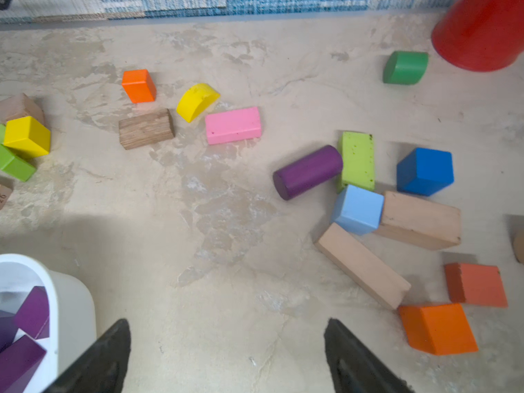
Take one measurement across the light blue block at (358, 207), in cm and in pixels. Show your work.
Actual size ≈ 3.7 cm
Edges: (351, 232), (364, 189)
Size in the image = √((364 - 351)² + (232 - 189)²) = 45 px
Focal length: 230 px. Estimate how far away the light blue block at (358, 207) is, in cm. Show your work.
Distance = focal length × actual size / size in the image = 230 × 3.7 / 45 = 18.9 cm
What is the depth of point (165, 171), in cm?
26.1
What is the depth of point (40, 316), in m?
0.201
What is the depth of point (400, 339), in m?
0.191
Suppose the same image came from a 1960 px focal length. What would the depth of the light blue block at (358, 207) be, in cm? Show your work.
Distance = focal length × actual size / size in the image = 1960 × 3.7 / 45 = 161.2 cm
